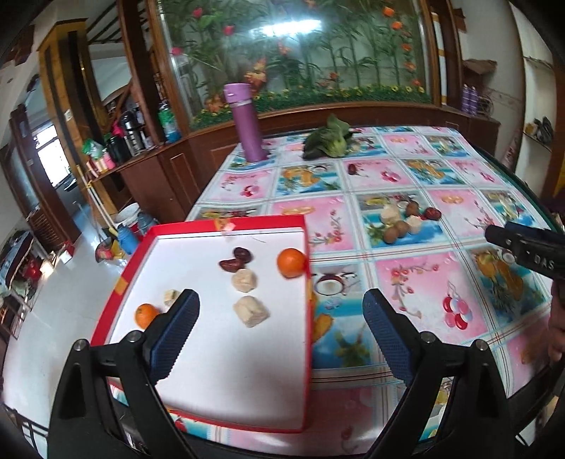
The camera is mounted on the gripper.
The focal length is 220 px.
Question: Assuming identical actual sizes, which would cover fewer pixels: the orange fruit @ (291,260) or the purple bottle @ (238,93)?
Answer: the purple bottle

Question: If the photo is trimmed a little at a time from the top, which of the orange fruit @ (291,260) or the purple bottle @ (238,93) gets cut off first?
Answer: the purple bottle

